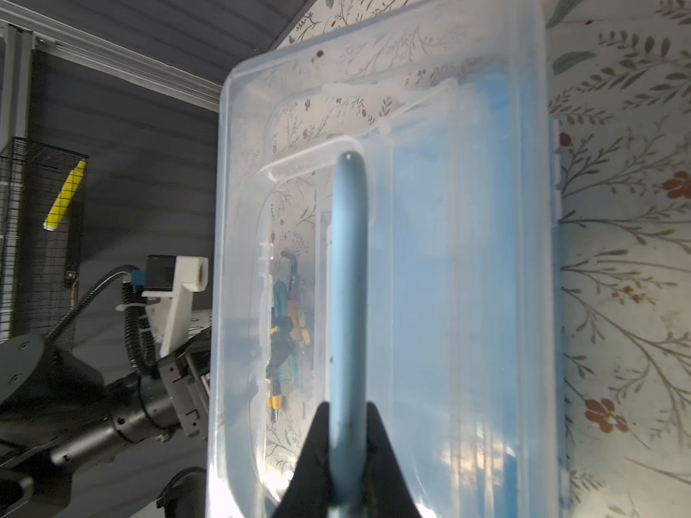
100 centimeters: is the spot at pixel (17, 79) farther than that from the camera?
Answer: no
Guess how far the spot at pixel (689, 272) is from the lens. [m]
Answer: It's roughly 0.146 meters from the lens.
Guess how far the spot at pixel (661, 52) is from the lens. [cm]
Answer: Close to 15.5 centimeters.
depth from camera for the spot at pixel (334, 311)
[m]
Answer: About 0.068 meters from the camera.
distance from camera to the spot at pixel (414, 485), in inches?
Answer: Roughly 6.1 inches from the viewpoint.
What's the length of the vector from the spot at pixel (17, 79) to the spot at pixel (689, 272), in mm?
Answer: ~914 millimeters
